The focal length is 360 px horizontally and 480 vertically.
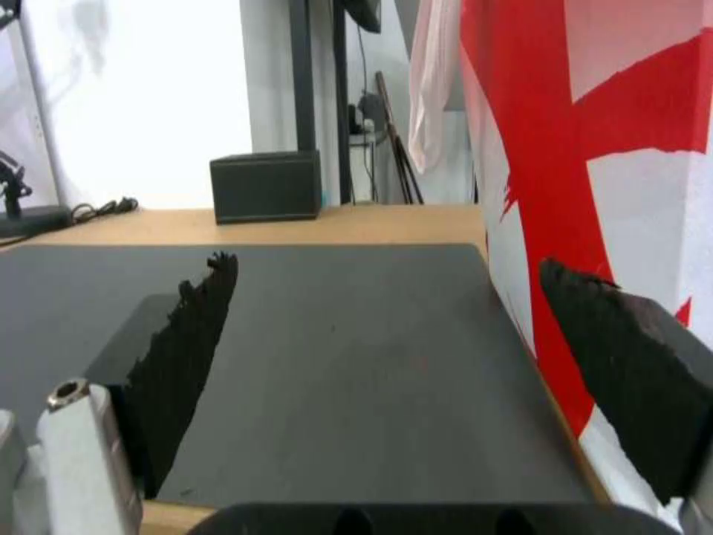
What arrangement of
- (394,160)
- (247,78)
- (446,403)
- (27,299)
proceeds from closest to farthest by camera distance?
(446,403)
(27,299)
(247,78)
(394,160)

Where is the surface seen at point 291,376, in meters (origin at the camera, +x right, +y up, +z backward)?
(-0.058, -0.070, -0.309)

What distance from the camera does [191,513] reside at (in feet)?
0.675

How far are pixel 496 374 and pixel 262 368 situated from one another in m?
0.197

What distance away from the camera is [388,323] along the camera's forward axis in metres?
0.372

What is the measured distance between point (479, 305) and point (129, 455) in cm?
35.9

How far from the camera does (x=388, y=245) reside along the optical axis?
57.4cm

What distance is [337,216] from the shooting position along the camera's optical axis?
2.443 ft

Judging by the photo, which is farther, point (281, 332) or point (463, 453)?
point (281, 332)

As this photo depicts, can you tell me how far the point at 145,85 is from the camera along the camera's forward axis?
841 millimetres

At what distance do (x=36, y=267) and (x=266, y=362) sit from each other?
0.461 m

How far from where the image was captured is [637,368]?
3.38 inches

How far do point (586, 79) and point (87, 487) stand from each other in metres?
0.189

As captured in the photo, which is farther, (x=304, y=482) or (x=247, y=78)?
(x=247, y=78)

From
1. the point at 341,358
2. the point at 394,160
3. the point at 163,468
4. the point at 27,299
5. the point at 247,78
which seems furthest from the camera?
the point at 394,160

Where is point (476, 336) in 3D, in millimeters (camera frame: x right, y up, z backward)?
(110, -50, -339)

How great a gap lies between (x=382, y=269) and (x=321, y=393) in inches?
9.13

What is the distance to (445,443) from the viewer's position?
236 mm

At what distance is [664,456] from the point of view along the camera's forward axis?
0.261 ft

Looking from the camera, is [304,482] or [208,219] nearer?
[304,482]

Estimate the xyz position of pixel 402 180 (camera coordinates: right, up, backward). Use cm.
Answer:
(33.4, 49.8, -283.0)

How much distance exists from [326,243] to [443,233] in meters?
0.200

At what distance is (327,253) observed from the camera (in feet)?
1.839
